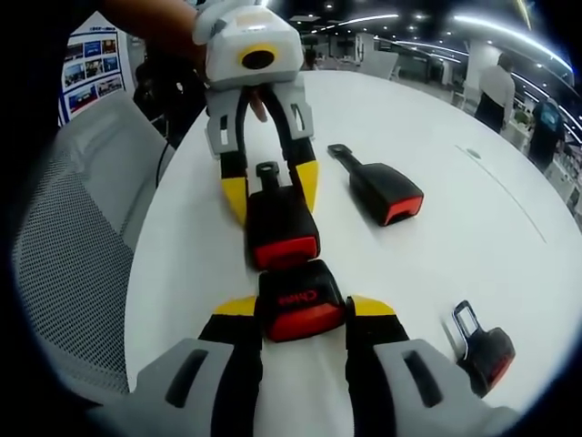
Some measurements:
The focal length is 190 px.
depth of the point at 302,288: 0.110 m
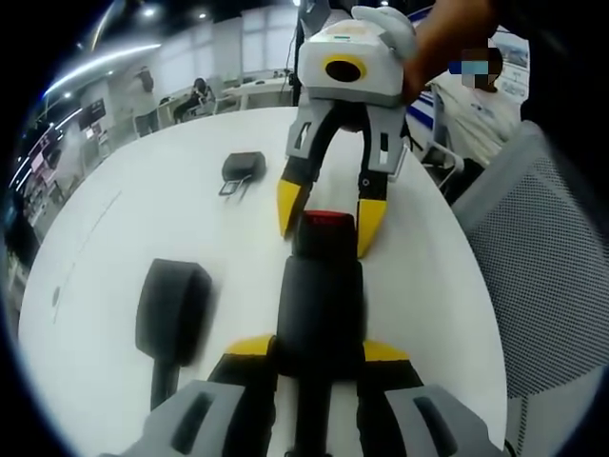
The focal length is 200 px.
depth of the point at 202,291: 0.134 m
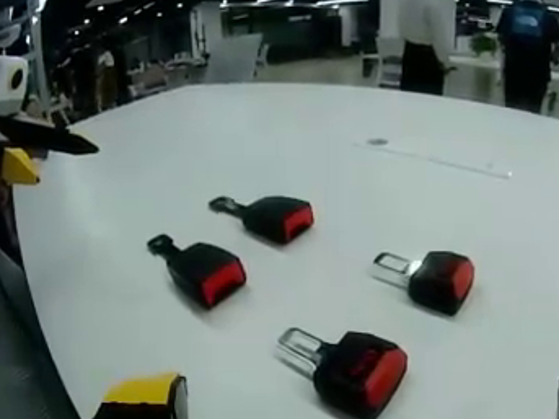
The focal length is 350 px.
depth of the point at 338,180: 0.525 m
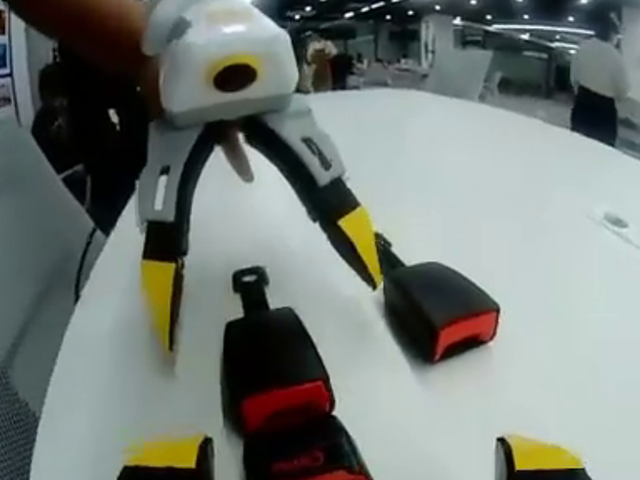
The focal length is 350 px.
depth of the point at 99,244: 0.406 m
